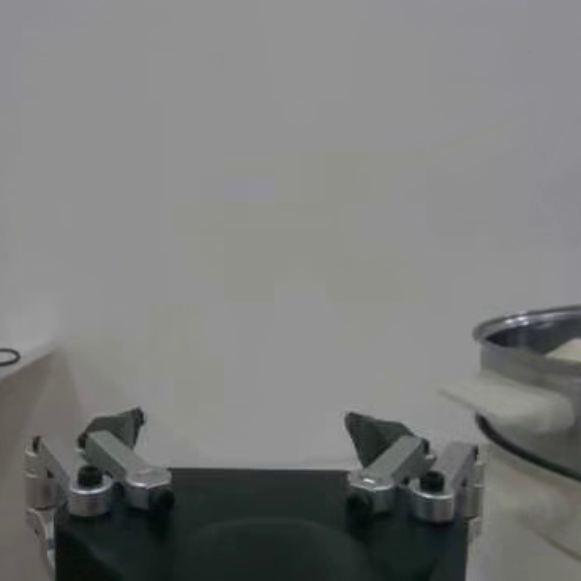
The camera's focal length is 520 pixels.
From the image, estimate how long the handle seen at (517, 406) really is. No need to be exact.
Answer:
~8 centimetres
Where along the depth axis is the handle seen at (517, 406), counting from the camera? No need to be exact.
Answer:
~32 centimetres
